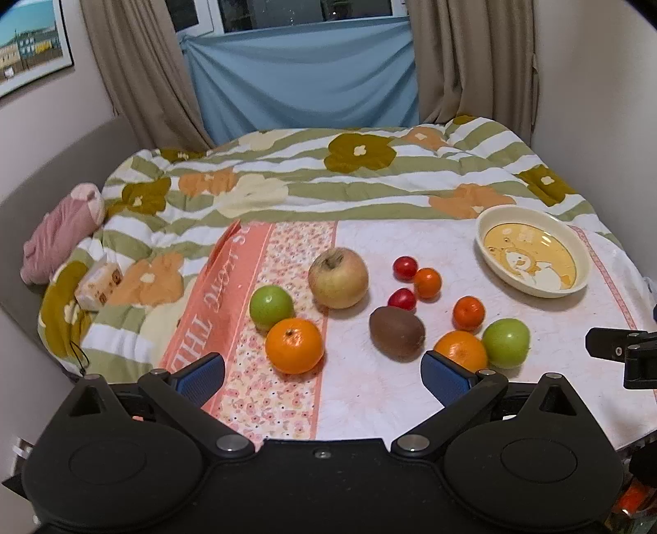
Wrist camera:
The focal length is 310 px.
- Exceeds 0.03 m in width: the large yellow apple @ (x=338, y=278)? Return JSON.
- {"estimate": true}
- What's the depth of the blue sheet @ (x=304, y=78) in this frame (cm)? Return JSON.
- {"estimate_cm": 129.4}
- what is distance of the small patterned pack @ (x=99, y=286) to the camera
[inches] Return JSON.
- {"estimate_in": 25.7}
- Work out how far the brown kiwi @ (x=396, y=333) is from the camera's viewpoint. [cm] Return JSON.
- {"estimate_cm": 30.4}
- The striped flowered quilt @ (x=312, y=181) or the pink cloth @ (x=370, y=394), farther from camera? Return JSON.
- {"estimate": "striped flowered quilt"}
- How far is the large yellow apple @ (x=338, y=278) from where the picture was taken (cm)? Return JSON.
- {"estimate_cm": 33.6}
